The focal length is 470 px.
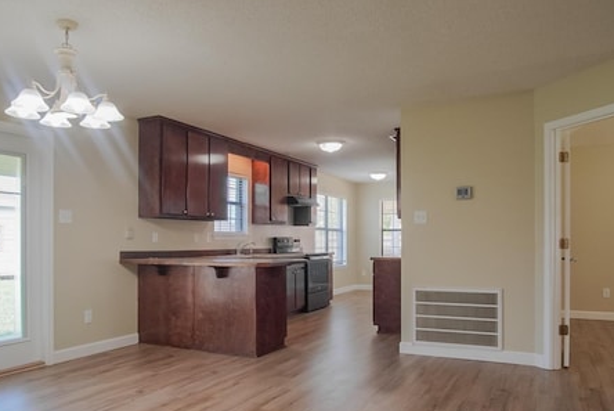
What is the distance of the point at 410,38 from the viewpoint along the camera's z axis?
123 inches

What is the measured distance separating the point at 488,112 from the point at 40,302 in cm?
433

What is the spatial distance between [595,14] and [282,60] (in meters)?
1.97

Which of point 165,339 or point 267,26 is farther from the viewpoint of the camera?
point 165,339

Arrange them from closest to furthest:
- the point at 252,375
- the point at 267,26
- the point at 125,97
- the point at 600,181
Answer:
the point at 267,26
the point at 252,375
the point at 125,97
the point at 600,181

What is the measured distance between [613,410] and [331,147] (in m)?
4.06

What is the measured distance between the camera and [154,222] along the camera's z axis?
5.36 metres

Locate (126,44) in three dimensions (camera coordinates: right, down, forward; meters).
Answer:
(-1.20, -1.06, 3.23)

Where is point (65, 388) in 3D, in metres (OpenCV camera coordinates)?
(-1.79, 1.35, 3.42)

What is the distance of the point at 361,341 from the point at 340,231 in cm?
528

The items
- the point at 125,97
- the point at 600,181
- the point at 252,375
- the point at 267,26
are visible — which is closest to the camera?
the point at 267,26

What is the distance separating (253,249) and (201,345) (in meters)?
2.50

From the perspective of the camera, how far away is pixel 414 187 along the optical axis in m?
4.59

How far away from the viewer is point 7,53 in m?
3.36

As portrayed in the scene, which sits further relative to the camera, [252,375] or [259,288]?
[259,288]

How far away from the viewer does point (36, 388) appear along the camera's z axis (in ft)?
11.2

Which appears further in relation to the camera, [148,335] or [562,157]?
[148,335]

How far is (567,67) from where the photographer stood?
11.8ft

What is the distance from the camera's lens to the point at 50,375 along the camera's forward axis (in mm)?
3752

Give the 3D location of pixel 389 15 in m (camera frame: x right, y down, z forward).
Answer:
(0.48, -1.10, 2.83)

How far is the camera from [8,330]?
12.9 feet

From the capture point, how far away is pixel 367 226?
1083cm

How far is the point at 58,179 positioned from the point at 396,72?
10.2 ft
